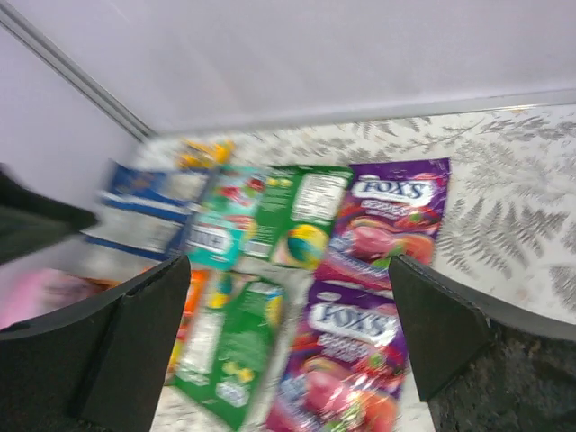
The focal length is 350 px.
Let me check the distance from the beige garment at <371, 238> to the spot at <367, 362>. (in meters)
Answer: I don't see a beige garment.
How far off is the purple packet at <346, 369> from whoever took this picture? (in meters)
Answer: 0.353 m.
